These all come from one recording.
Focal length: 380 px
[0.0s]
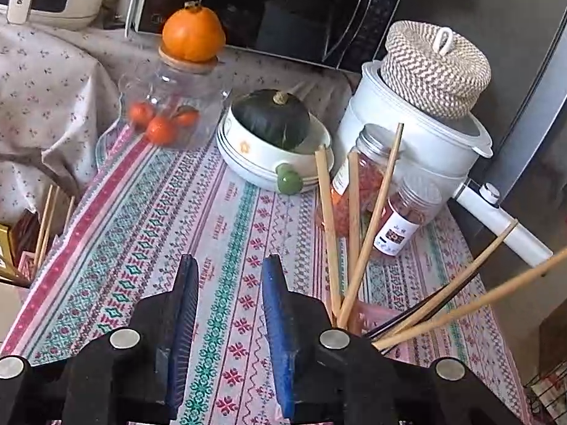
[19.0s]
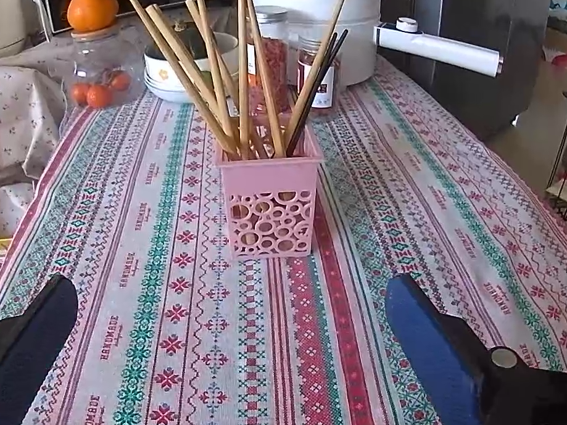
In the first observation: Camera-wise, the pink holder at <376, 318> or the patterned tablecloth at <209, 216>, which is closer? pink holder
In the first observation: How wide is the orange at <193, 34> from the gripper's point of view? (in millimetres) 79
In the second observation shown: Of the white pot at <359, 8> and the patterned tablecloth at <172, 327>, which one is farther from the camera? white pot
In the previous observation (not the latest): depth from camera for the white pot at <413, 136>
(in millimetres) 462
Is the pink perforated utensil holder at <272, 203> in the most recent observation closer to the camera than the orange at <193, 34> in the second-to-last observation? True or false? True
